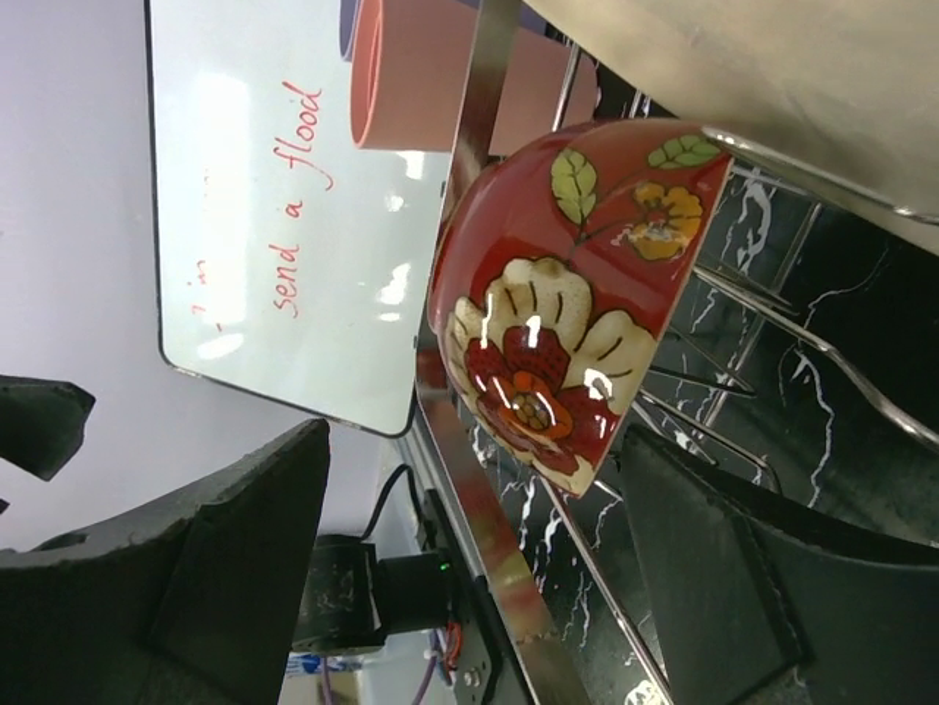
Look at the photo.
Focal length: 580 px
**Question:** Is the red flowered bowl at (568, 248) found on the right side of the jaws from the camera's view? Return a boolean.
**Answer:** True

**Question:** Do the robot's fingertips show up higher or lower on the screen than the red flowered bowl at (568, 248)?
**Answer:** The robot's fingertips are lower in the frame.

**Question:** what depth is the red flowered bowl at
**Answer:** Estimated at 5.1 inches.

